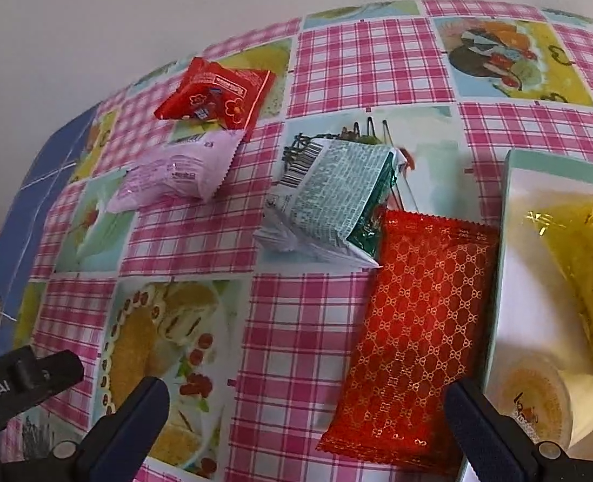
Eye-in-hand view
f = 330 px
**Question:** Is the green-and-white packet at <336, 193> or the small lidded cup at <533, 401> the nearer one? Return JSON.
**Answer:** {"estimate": "small lidded cup"}

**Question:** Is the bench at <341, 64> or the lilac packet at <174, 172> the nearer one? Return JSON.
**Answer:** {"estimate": "lilac packet"}

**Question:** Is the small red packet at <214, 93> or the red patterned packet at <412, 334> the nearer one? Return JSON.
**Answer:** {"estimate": "red patterned packet"}

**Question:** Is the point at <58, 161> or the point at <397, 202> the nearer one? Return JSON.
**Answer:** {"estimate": "point at <397, 202>"}

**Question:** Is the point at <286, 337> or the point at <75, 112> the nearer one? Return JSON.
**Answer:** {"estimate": "point at <286, 337>"}

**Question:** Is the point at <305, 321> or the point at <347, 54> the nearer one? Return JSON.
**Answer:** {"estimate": "point at <305, 321>"}

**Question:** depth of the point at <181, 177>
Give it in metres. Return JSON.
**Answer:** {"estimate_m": 0.194}

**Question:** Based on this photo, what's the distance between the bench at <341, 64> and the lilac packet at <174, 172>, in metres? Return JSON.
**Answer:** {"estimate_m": 0.154}

